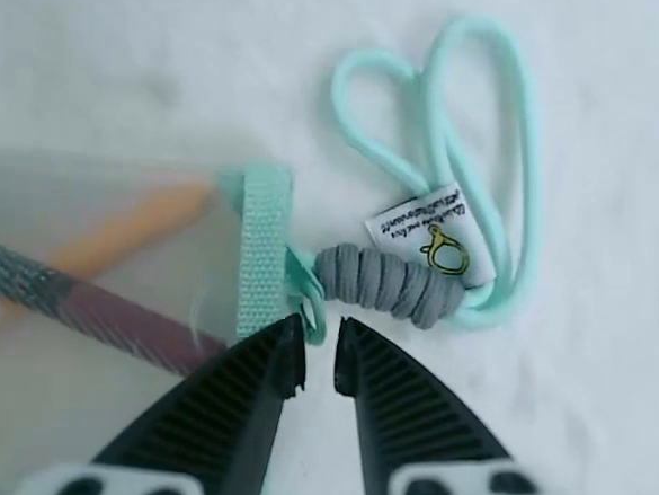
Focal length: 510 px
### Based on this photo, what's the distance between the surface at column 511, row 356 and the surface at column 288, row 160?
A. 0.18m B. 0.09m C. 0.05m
B.

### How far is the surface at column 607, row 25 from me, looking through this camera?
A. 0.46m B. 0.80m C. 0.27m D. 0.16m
D.

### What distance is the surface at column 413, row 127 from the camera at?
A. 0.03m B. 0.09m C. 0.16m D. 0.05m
C.

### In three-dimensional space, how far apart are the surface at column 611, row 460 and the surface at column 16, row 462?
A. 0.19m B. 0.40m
A.

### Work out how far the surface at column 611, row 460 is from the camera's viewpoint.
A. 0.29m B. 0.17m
B.

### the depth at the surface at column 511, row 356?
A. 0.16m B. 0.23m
A.

